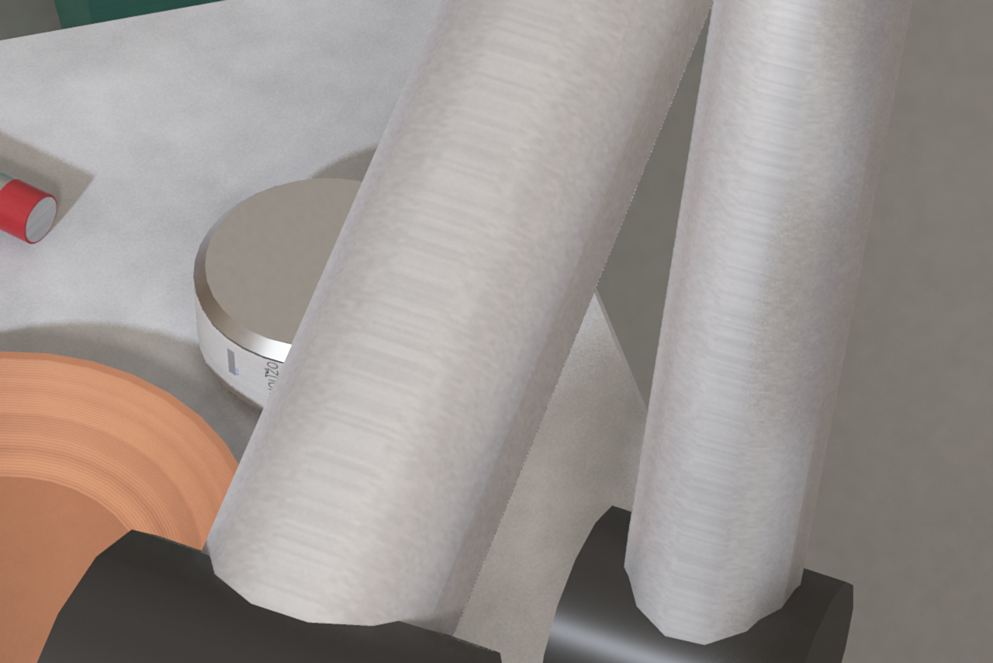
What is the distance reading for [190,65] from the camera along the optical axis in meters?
1.27

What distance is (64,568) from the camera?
3.634 ft

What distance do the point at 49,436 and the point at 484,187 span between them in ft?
1.73

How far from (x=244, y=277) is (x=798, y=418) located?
301 millimetres

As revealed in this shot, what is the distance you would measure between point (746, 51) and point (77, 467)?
0.36 meters

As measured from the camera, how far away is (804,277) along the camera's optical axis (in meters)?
0.87

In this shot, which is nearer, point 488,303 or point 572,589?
point 488,303

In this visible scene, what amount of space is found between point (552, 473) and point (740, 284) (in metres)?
0.28

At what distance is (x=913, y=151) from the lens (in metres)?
2.53

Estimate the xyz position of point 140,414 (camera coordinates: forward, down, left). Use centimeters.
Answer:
(113.2, 2.6, 11.3)

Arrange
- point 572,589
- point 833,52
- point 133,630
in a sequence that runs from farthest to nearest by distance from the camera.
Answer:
point 572,589 → point 833,52 → point 133,630

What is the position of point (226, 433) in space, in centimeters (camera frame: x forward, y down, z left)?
(115.2, 3.3, 8.7)

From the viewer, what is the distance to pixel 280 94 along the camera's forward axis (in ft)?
4.14

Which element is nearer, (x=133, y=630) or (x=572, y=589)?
(x=133, y=630)

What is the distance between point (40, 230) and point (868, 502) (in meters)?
1.17

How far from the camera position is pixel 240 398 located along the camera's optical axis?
115.6 cm

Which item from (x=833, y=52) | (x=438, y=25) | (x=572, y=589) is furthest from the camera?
(x=572, y=589)

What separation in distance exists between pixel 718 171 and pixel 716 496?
0.09 m

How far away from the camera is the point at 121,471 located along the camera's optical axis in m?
1.13

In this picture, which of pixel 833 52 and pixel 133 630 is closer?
pixel 133 630

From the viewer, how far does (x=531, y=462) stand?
1.14 metres

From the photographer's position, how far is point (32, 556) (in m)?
1.11

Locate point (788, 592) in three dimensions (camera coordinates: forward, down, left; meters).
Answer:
(0.934, 0.068, -0.076)
